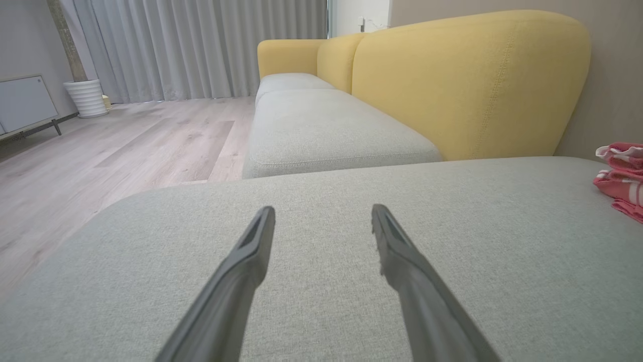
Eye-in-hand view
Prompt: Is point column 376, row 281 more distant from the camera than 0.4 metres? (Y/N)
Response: N.

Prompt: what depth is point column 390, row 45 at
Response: 1.038 metres.

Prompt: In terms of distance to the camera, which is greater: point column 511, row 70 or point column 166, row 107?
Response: Point column 166, row 107.

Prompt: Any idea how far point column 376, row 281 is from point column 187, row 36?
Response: 3.890 metres.

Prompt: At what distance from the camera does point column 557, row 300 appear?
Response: 0.217 metres.

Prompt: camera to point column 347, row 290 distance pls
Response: 0.233 metres.

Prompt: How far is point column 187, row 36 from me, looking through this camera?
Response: 3.036 metres.

